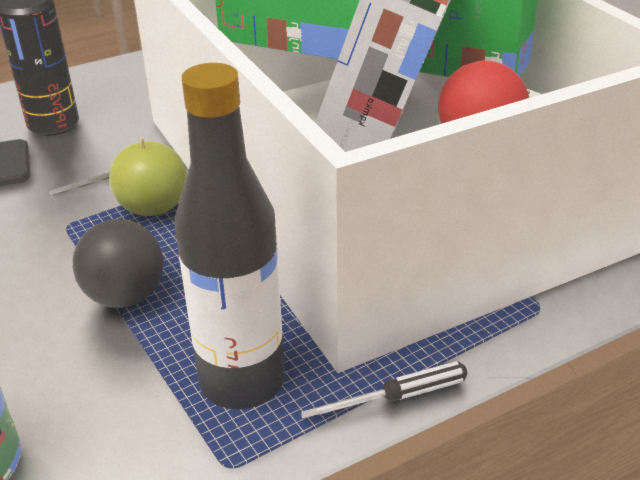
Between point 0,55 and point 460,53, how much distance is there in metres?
2.191

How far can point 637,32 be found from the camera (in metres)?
0.633

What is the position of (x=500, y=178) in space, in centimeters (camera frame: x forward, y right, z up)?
(55.9, 11.9, 4.1)

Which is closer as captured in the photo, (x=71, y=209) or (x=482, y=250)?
(x=482, y=250)

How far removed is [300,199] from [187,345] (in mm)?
146

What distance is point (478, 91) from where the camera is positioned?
0.580 meters

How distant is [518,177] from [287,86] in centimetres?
40.3

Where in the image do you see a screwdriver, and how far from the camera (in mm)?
[403, 387], 562 mm

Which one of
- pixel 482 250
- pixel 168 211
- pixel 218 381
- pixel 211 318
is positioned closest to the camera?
pixel 211 318

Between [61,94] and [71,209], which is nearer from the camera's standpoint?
[71,209]

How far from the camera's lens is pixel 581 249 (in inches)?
25.53

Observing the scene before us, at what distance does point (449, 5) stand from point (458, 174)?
199 millimetres

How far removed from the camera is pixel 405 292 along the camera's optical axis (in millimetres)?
578

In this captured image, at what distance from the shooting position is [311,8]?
0.728 m

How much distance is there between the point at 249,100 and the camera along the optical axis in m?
0.587

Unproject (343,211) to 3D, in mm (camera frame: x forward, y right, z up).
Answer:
(508, 14, 17)

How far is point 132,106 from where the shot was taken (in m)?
0.903

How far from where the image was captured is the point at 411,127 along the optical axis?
33.42 inches
